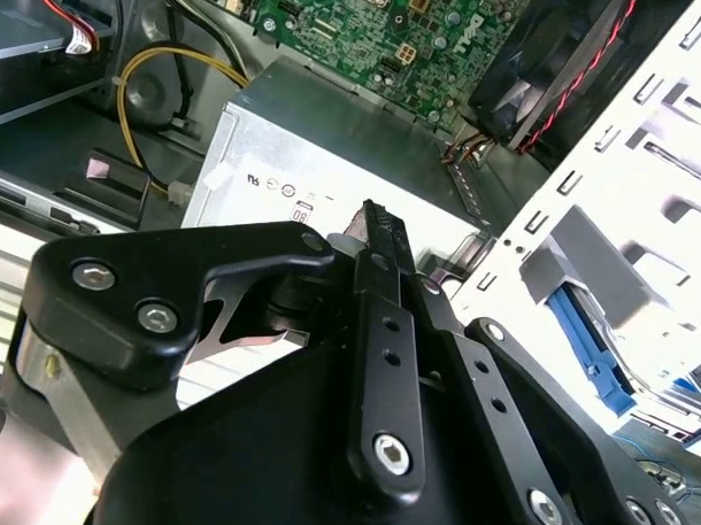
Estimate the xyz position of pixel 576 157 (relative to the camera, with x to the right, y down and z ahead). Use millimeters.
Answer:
(94, -44, 190)

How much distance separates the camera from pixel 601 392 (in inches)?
11.68

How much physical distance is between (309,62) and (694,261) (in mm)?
370

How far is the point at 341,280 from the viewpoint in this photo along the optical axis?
0.377ft

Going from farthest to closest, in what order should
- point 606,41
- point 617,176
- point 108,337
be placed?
point 617,176, point 606,41, point 108,337

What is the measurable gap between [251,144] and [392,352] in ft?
0.489

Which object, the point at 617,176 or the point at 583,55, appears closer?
the point at 583,55

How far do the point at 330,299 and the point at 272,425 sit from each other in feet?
0.161

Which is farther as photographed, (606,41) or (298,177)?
(298,177)

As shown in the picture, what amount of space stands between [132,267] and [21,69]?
0.752 ft

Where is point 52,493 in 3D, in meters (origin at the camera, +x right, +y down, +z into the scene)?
(-0.265, 0.206, 0.396)

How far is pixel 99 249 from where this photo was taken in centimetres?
7.9

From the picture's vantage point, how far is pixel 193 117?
13.69 inches

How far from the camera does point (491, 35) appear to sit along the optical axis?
304 millimetres

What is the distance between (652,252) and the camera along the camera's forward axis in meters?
0.397

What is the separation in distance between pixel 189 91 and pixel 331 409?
1.067 ft

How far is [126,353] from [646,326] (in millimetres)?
292

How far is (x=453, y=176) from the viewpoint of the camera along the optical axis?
0.906 feet

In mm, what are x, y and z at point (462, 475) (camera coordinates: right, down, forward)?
(18, 34, 73)

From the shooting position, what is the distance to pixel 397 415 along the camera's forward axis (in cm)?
6.9

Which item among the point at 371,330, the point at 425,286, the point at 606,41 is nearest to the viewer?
the point at 371,330

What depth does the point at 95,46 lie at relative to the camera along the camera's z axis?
272mm

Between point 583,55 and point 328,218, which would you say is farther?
point 328,218
